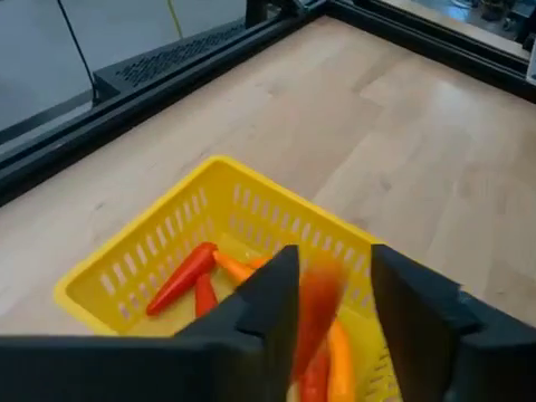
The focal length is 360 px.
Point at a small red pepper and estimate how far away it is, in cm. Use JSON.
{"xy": [199, 262], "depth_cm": 21.1}
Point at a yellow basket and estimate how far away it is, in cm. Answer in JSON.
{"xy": [226, 207], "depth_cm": 22.6}
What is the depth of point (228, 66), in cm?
37.3
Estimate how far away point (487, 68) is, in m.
0.451
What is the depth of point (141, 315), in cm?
19.5
